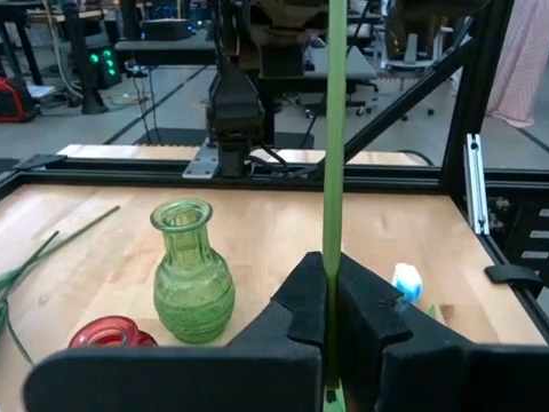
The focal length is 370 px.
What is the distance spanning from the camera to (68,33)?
13.566 ft

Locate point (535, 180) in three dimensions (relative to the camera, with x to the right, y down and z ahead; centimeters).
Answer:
(45.1, -4.4, 61.6)

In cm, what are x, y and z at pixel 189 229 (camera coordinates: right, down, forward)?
(-6.8, 1.9, 29.9)

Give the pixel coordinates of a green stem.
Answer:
[334,172]

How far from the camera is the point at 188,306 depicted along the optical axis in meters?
0.323

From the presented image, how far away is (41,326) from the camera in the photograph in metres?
0.384

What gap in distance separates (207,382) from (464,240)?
53.5 centimetres

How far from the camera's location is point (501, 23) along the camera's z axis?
47.7cm

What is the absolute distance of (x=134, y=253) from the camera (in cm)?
48.9

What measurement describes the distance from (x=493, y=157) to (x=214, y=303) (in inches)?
122.44

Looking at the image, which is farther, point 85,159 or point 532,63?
point 532,63

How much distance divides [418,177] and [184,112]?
369.9 centimetres

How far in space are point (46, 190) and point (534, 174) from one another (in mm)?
842

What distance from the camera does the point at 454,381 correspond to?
3.6 centimetres

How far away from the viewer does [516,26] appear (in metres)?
3.160

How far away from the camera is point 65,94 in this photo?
14.465 ft

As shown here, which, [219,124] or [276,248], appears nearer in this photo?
[276,248]

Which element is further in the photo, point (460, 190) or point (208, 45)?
point (208, 45)
